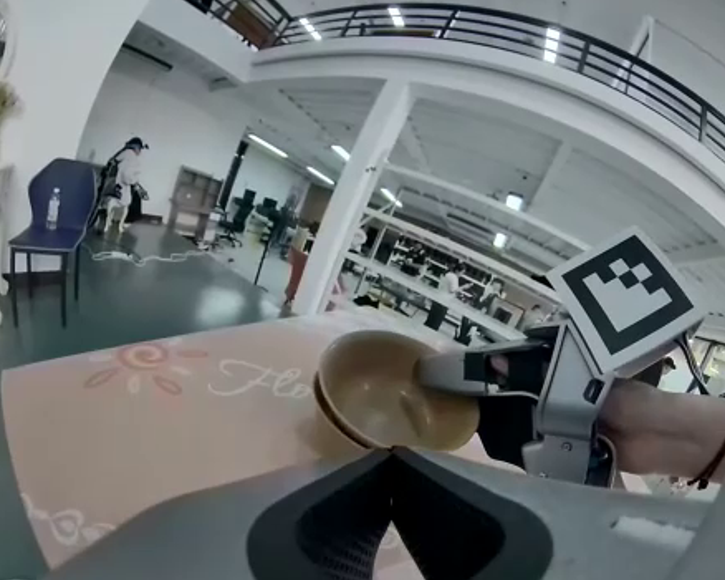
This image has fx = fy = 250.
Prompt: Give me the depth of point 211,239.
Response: The scene depth at point 211,239 is 4.69 meters.

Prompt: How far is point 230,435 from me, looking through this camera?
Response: The distance from the camera to point 230,435 comes out to 0.16 meters.

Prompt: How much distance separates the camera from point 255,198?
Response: By my estimate, point 255,198 is 5.71 meters from the camera.

